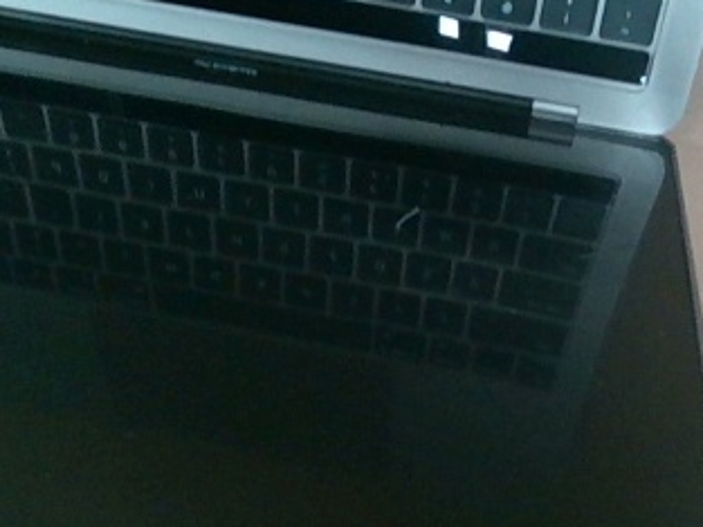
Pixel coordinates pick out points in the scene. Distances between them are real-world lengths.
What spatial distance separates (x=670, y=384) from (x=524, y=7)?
140 millimetres

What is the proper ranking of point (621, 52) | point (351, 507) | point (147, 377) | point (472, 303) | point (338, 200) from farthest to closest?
point (621, 52), point (338, 200), point (472, 303), point (147, 377), point (351, 507)

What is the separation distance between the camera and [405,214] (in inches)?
9.16

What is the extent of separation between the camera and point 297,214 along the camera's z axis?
0.231 meters

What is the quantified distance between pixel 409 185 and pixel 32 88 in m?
0.123

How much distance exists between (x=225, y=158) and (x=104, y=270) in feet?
0.194

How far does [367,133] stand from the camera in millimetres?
270

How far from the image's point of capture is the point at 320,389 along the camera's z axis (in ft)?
0.579

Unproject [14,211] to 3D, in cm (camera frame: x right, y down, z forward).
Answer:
(-8.2, -1.2, 22.7)

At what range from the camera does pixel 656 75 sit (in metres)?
0.268

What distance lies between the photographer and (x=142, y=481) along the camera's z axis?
157mm

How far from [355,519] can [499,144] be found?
15.2cm

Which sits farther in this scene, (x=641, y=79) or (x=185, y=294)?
(x=641, y=79)

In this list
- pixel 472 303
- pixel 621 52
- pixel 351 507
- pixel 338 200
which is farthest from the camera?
pixel 621 52

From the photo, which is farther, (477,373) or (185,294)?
(185,294)

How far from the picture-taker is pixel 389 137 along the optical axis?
26.8 cm

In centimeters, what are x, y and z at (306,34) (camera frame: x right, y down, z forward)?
(-1.4, -7.4, 29.1)

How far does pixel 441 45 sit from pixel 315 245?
0.320 feet

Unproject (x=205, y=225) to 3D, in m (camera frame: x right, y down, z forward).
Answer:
(-0.036, -0.009, 0.225)

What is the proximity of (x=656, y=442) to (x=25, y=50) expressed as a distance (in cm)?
24.2

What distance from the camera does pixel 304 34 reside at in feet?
0.957

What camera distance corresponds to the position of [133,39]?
309 millimetres

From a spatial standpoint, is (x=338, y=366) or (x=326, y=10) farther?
(x=326, y=10)
